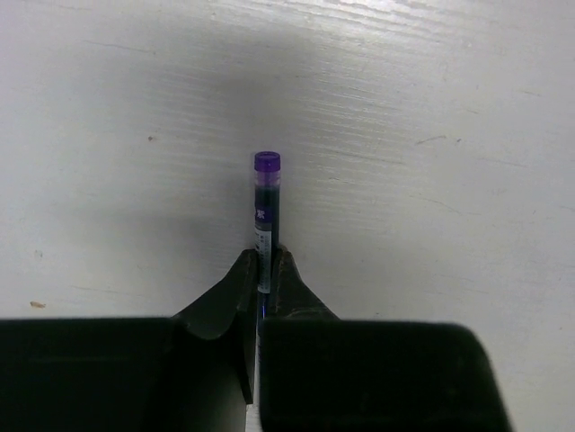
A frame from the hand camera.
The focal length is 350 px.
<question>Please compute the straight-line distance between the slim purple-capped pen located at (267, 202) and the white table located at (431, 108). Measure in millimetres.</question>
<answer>The white table located at (431, 108) lies at a distance from the slim purple-capped pen located at (267, 202) of about 67 millimeters.</answer>
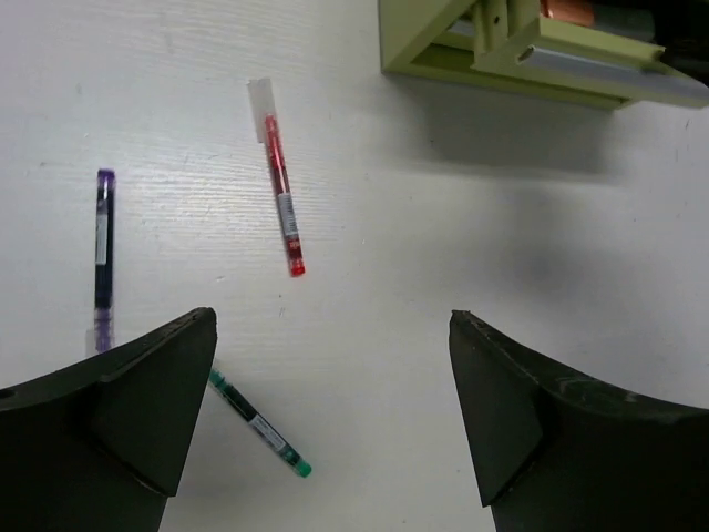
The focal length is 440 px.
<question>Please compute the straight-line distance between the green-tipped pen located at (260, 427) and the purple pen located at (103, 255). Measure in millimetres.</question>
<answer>The purple pen located at (103, 255) lies at a distance from the green-tipped pen located at (260, 427) of about 148 millimeters.</answer>
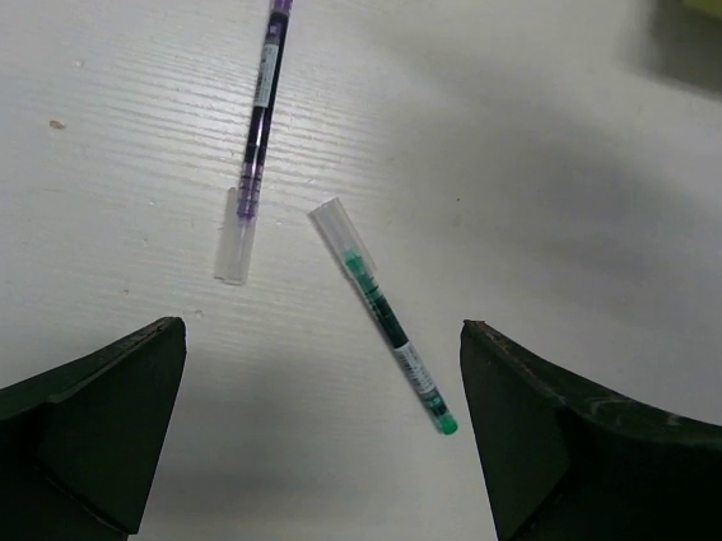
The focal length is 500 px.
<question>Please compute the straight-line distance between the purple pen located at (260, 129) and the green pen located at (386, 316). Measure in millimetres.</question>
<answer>The green pen located at (386, 316) lies at a distance from the purple pen located at (260, 129) of about 111 millimeters.</answer>
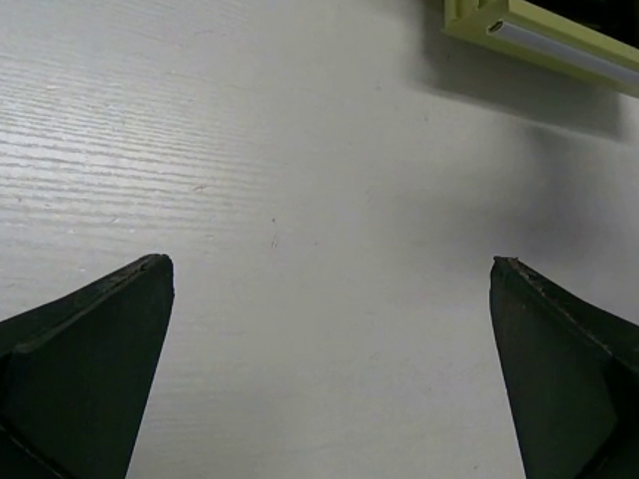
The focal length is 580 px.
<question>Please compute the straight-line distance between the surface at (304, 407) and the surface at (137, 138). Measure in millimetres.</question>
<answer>The surface at (137, 138) lies at a distance from the surface at (304, 407) of about 163 millimeters.</answer>
